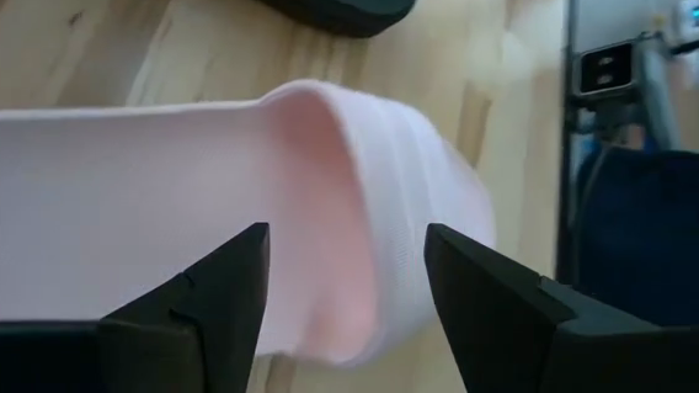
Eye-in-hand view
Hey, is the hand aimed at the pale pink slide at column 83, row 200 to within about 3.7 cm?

no

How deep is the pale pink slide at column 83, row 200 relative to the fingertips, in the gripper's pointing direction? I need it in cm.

3.1 cm or so.

